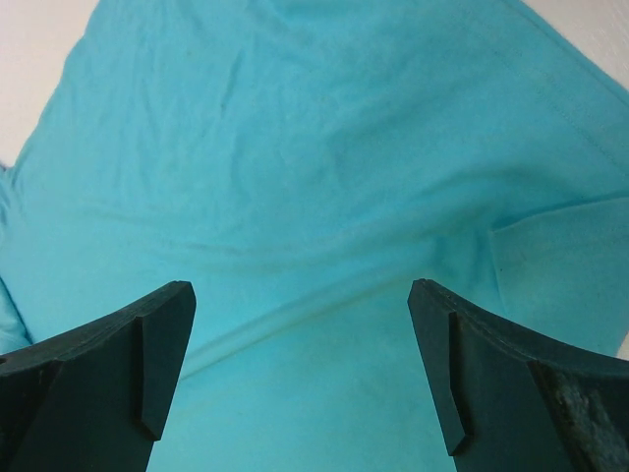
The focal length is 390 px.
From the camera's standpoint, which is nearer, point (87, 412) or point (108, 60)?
point (87, 412)

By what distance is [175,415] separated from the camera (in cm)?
31.8

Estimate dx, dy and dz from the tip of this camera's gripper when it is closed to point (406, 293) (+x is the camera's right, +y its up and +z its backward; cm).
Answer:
(5.6, -1.2, -6.9)

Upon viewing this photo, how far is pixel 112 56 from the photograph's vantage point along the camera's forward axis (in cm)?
30.4

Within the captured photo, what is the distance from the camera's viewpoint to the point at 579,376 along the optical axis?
0.181ft

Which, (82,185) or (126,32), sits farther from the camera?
(82,185)

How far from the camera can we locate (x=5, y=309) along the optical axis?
1.393ft

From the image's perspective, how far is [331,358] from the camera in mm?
245

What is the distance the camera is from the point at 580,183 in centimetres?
17.5

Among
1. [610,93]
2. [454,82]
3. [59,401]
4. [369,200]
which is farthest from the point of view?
[369,200]

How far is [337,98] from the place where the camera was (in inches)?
8.77

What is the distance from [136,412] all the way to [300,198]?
0.162 metres

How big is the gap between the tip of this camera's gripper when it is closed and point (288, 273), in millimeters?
104

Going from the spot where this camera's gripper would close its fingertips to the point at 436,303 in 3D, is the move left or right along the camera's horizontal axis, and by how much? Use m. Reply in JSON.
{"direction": "right", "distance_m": 0.043}

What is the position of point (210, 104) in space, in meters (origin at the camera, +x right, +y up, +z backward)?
(-0.073, 0.092, -0.265)

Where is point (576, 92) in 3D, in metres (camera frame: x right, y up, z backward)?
(0.116, 0.065, -0.171)

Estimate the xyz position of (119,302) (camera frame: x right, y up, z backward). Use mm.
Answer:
(-173, -56, -334)

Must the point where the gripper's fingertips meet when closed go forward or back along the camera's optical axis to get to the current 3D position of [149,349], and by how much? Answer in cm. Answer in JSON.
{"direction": "back", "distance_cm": 4.1}

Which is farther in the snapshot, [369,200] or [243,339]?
[243,339]

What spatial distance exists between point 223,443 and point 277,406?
6.7 cm

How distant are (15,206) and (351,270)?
0.376 meters

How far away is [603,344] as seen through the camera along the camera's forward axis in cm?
17.8

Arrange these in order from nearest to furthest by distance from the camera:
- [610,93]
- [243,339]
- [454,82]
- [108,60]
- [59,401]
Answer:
[59,401], [610,93], [454,82], [243,339], [108,60]

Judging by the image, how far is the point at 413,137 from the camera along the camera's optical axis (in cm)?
20.6

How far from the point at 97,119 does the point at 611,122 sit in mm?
352

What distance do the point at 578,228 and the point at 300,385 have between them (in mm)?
186

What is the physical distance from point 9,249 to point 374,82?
1.403 feet
